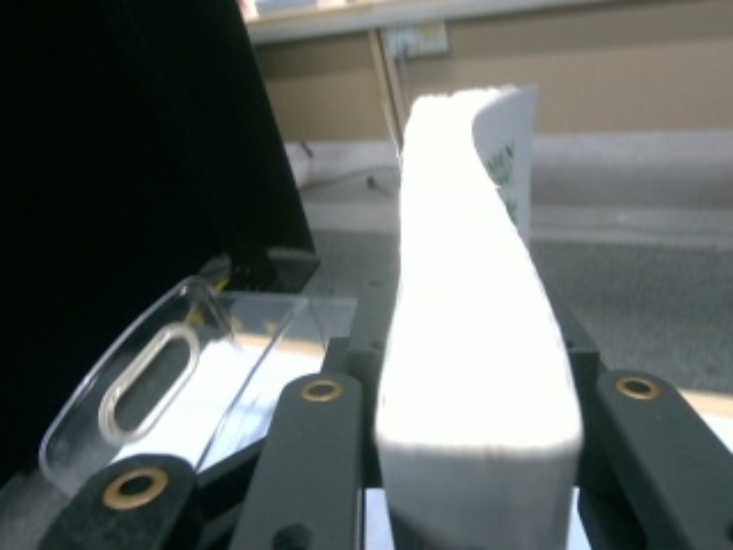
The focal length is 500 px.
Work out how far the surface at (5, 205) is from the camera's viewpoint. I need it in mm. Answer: 1086 millimetres
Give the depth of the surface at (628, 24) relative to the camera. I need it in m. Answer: 1.14 metres
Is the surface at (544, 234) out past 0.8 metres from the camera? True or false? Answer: true
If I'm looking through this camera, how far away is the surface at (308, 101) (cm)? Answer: 165 centimetres
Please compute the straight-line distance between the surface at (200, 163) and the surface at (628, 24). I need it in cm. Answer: 114 centimetres
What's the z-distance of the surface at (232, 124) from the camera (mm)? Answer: 1316 millimetres
